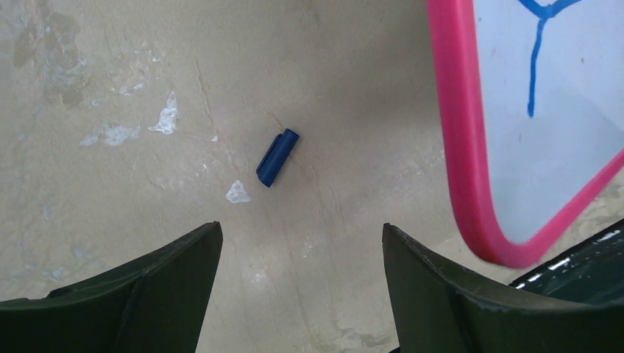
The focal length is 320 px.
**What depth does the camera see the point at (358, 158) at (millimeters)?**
230 mm

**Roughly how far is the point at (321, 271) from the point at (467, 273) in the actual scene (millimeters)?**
166 mm

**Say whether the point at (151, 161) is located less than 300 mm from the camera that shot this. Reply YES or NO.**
YES

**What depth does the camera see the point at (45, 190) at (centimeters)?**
21.7 cm

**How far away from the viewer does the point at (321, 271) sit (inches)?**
9.6 in

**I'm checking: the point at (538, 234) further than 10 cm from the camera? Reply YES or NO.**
NO

